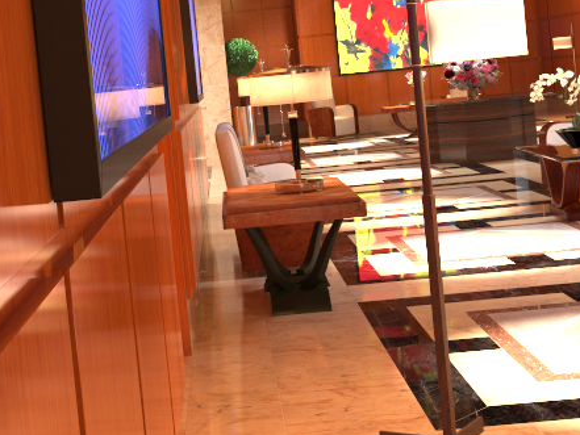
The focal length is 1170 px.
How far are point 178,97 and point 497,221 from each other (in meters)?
4.12

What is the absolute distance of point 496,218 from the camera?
911cm

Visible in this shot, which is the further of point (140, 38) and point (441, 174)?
point (441, 174)

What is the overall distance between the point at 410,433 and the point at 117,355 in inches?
92.2

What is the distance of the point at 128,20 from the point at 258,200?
13.5ft

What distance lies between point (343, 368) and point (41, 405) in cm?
389

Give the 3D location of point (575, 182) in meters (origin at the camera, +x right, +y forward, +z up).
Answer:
(2.04, 8.61, 0.26)

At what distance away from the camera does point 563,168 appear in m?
9.15

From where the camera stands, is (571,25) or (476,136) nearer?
(476,136)

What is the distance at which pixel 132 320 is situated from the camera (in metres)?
2.19

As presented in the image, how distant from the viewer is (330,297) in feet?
21.5

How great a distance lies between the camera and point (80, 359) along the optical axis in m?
1.46

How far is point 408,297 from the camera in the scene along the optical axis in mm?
6373

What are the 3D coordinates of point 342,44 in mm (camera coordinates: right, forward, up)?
(1001, 22186, 3306)

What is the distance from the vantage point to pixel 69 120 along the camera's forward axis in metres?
1.32

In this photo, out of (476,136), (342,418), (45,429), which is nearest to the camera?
(45,429)

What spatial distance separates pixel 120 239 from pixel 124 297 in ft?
0.34

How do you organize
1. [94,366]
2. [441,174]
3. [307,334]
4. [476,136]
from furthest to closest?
[476,136] → [441,174] → [307,334] → [94,366]

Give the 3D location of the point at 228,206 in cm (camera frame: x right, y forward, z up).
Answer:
(-32, 600, 5)

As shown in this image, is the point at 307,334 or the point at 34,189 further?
the point at 307,334

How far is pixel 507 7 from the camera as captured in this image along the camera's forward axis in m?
3.56

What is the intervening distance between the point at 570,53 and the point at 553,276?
16.9 m

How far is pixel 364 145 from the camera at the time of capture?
1891cm
